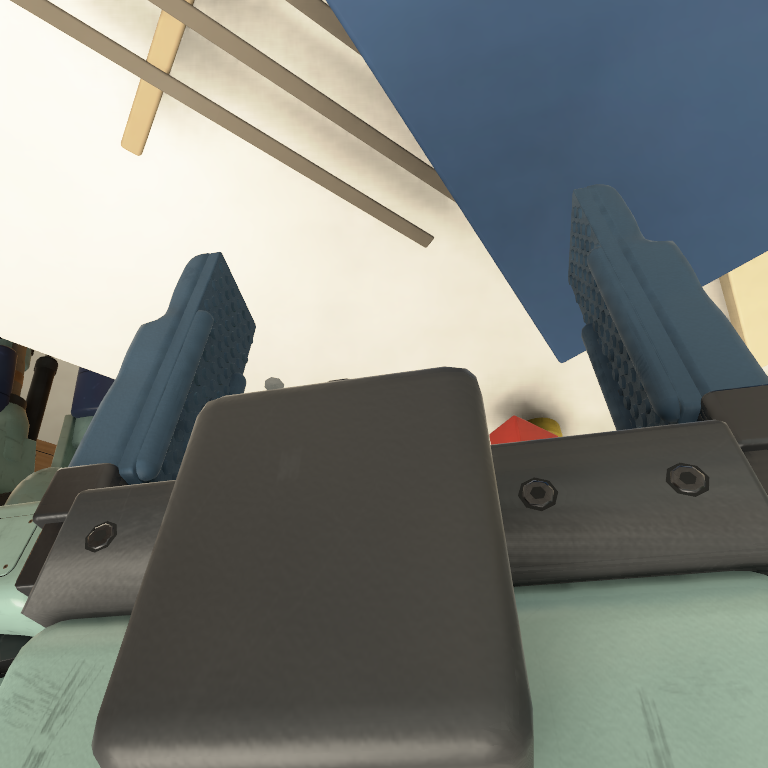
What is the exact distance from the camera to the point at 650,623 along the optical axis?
0.06 m

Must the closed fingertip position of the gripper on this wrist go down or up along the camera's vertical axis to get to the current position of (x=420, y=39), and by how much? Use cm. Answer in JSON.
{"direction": "up", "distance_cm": 7.9}

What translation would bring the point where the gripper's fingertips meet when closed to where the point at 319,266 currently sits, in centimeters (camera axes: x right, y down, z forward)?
(-4.6, -4.2, 19.5)

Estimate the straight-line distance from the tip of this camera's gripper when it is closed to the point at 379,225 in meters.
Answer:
0.18

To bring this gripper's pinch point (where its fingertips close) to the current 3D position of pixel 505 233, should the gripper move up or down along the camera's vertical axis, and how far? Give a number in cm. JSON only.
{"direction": "up", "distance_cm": 2.9}

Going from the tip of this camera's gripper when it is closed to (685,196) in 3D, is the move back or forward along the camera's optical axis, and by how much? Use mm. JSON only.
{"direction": "forward", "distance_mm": 68}

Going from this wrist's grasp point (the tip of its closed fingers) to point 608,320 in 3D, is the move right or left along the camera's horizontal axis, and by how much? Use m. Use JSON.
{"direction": "right", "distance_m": 0.045}

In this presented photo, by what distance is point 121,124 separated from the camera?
28.4 centimetres

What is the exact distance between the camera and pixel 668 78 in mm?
192

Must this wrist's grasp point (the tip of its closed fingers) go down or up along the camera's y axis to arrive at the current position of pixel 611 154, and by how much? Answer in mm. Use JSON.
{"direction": "up", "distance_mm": 54}

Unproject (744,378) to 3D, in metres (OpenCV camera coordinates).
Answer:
(0.057, -0.001, 0.086)

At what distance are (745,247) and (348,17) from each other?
194mm

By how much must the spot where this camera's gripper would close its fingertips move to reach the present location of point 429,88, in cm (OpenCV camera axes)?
(1.2, -6.8, 3.2)

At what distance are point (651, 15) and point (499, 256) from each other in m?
0.09

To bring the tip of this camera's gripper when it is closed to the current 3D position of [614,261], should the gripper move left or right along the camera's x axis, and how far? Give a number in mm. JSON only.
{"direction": "right", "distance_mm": 45}

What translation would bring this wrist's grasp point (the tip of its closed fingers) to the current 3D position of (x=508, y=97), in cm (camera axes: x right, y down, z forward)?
(4.0, -6.7, 3.7)

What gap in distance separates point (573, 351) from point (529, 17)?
0.485 feet

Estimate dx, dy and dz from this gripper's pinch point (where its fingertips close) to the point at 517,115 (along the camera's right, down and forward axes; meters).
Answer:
(0.044, -0.063, 0.041)

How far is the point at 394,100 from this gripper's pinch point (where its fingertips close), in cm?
7.3

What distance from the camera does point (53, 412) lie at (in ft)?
5.12
